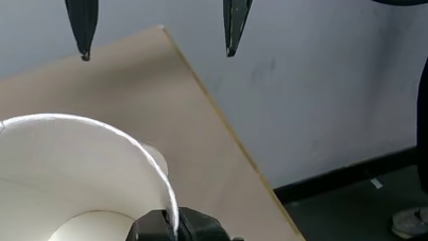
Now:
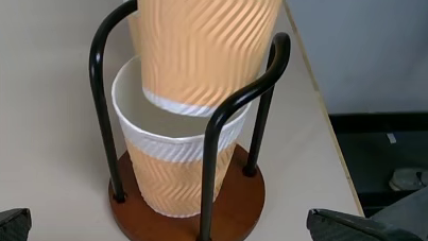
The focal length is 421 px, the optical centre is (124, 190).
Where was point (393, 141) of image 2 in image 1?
[379, 186]
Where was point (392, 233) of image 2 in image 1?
on the gripper
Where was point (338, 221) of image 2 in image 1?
on the gripper
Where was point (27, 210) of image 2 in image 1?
on the gripper
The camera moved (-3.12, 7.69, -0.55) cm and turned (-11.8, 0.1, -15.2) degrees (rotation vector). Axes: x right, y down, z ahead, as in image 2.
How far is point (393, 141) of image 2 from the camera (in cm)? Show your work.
Same point in image 1: (379, 186)
Lens distortion: too large to triangulate
Estimated depth ≈ 115.0 cm
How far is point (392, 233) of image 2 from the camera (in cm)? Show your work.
Same point in image 1: it moves with the camera, so can't triangulate
Estimated depth ≈ 7.7 cm
